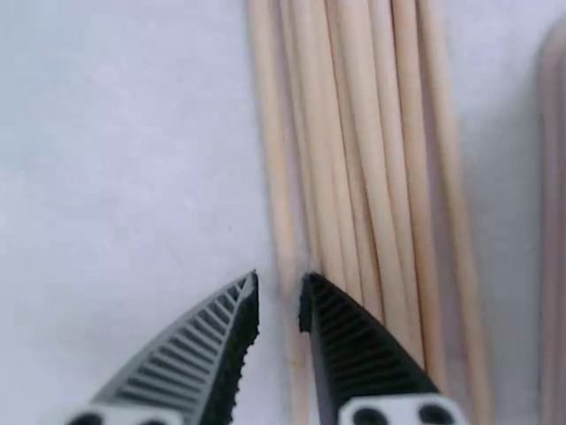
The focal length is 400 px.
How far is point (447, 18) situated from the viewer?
113 mm

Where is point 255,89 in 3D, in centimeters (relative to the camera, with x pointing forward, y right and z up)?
(12.0, -0.9, 3.7)

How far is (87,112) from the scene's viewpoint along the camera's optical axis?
124 millimetres

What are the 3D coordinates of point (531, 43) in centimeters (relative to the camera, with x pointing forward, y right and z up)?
(11.2, 7.0, 4.8)

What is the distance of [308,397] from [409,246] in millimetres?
61

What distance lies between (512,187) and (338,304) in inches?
2.48

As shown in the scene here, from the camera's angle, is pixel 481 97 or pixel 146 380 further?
pixel 481 97

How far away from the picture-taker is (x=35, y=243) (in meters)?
0.131

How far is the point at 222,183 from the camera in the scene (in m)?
0.125

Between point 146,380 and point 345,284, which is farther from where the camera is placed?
point 345,284

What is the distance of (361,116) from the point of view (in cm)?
11.6

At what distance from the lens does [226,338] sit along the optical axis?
0.097m

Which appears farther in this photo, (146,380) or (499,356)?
(499,356)

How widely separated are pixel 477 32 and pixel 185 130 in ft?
0.293

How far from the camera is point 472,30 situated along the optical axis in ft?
0.371

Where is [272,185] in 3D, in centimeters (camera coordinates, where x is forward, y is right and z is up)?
(12.2, -0.3, 0.8)

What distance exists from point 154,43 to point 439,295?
11.6cm

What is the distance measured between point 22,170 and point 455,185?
0.134m

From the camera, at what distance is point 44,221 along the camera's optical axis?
0.130 m

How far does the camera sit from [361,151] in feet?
0.389

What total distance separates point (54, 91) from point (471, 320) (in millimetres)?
146
